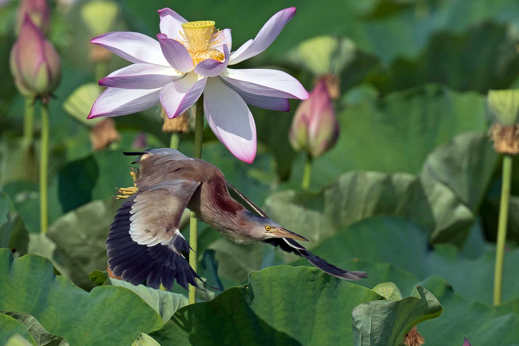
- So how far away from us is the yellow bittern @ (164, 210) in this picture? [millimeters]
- approx. 1144 mm
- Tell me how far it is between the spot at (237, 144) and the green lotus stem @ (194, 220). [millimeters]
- approx. 120 mm
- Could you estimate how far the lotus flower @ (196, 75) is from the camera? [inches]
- approx. 49.6 in
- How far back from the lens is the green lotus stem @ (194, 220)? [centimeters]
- approx. 126.2 cm
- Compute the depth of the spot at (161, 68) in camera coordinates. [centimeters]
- approx. 125.6 cm
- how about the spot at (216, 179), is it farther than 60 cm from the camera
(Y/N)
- Y
